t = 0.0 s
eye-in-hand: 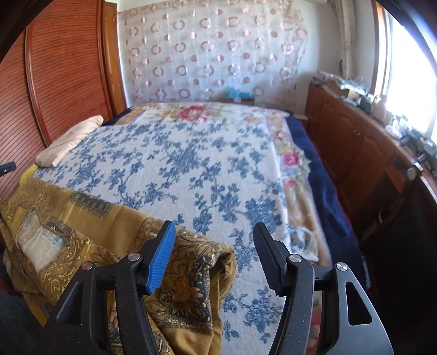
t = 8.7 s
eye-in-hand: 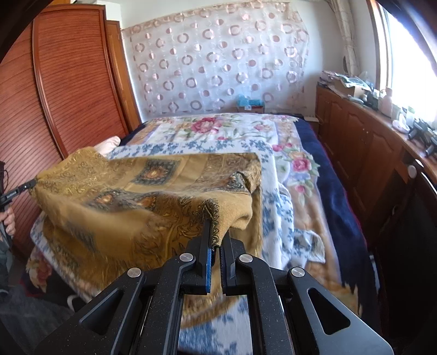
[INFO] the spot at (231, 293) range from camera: 6.5 centimeters.
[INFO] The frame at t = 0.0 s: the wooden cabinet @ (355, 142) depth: 89.9 centimeters.
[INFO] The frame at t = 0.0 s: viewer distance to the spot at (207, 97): 194.3 centimeters.
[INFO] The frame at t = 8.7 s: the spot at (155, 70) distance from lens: 178.7 centimeters.
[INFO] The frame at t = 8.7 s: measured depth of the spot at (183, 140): 111.8 centimeters.
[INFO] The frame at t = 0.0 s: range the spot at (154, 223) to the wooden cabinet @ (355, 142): 137.9 centimeters.
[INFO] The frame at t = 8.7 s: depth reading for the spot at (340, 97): 109.2 centimeters.
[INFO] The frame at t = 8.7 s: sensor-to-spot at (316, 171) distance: 71.0 centimeters.
